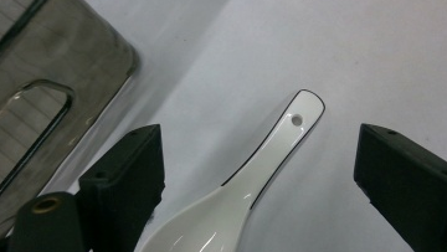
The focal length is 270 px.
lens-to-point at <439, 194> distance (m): 0.062
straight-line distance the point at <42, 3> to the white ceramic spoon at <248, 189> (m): 0.113
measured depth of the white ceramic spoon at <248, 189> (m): 0.141
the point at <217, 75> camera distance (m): 0.154
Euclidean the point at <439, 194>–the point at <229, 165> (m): 0.100
